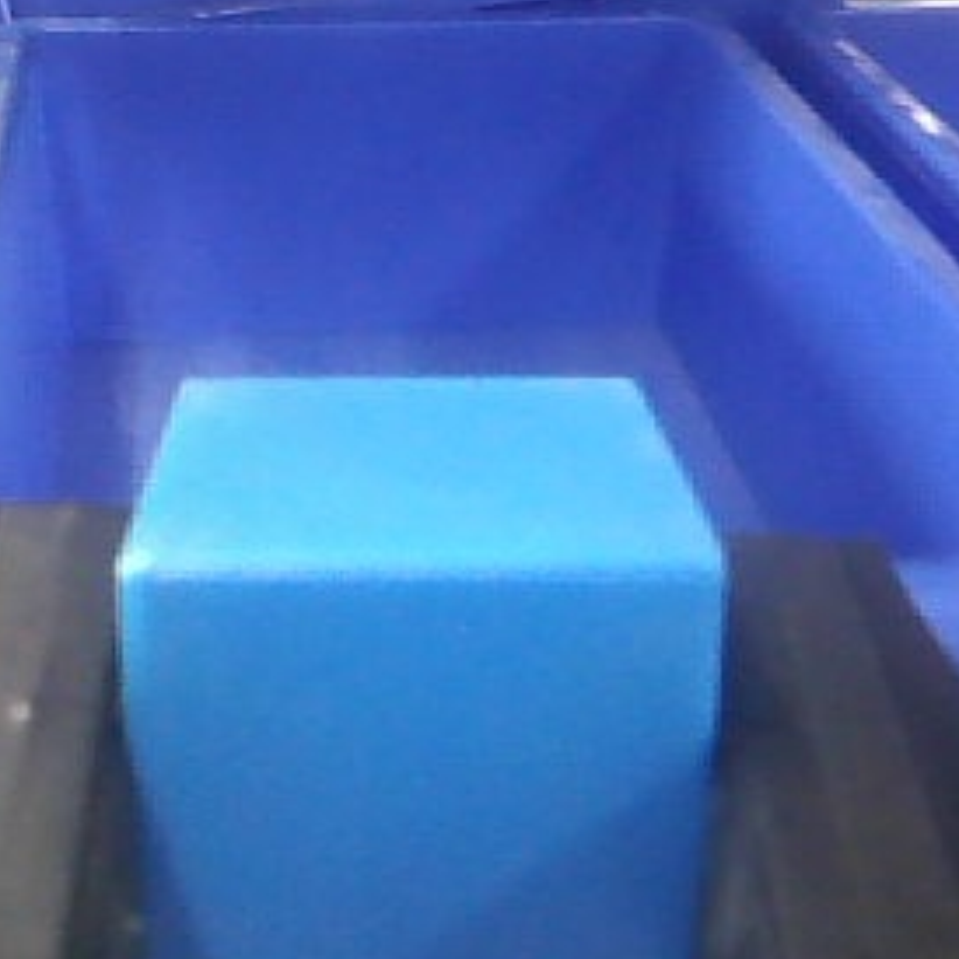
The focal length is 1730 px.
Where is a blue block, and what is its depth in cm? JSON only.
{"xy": [421, 607], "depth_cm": 9.6}
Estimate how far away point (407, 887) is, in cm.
10.4
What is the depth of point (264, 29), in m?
0.765
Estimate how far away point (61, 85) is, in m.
0.770
